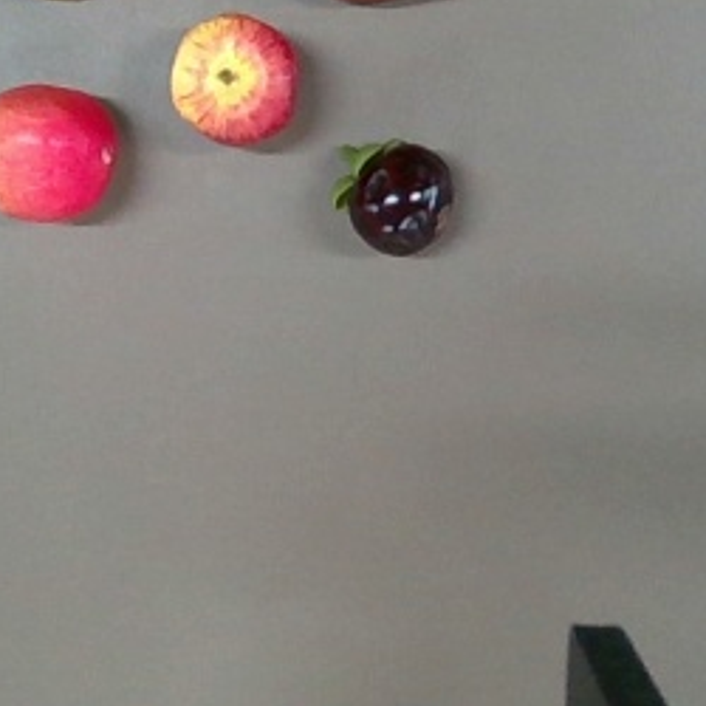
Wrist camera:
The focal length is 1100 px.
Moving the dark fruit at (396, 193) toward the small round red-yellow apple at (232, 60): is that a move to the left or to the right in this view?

Left.

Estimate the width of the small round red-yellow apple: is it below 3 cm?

No.

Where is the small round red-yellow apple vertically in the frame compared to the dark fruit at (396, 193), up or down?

Up.

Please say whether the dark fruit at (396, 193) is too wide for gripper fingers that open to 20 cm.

No.

